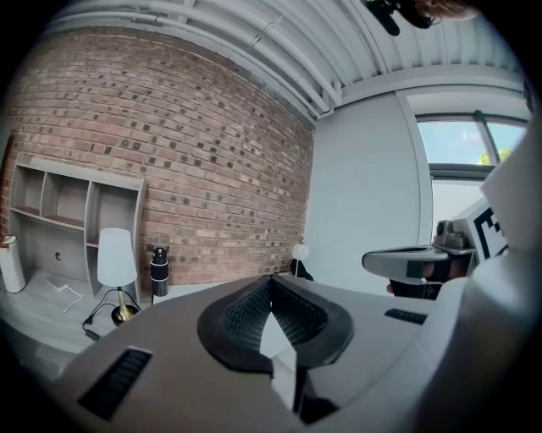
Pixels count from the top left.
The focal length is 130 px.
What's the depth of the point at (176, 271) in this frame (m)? 0.626 meters
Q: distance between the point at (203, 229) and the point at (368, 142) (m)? 1.695 meters
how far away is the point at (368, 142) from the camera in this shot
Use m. 1.038 meters
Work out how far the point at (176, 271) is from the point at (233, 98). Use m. 1.267 meters
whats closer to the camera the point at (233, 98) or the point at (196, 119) the point at (196, 119)
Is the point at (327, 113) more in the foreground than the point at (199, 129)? no
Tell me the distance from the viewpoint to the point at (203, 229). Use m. 0.730 meters
